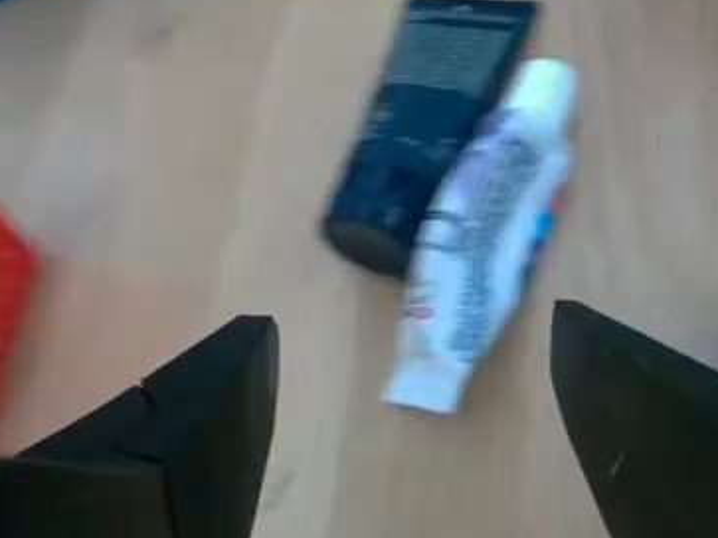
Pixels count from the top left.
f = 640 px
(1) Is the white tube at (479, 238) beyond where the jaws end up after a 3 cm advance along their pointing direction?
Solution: yes
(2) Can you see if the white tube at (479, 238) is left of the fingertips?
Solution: no
